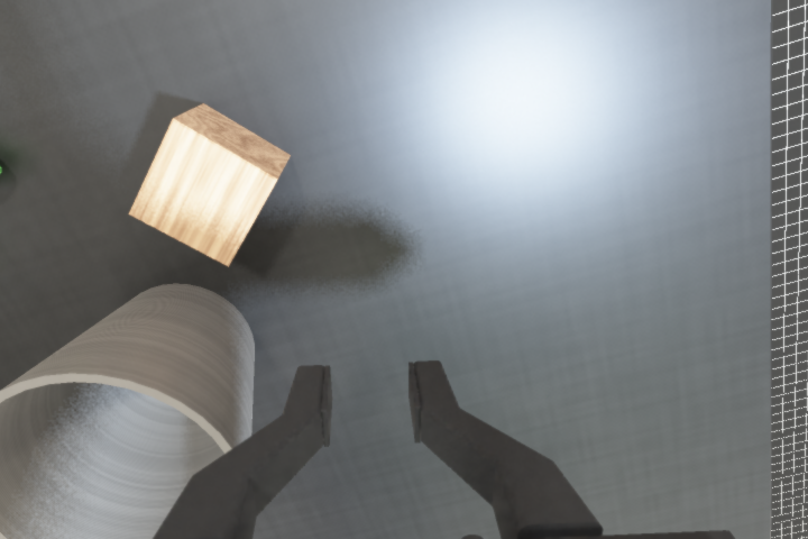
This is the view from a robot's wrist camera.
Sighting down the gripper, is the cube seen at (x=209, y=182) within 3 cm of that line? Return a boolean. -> False
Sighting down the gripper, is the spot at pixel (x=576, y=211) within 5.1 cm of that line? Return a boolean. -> False
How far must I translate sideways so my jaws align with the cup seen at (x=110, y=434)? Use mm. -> 110 to the left
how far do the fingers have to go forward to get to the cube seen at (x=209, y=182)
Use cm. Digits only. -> 4.9
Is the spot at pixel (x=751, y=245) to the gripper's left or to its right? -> right
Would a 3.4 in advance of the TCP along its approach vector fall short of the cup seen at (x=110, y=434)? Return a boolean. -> False
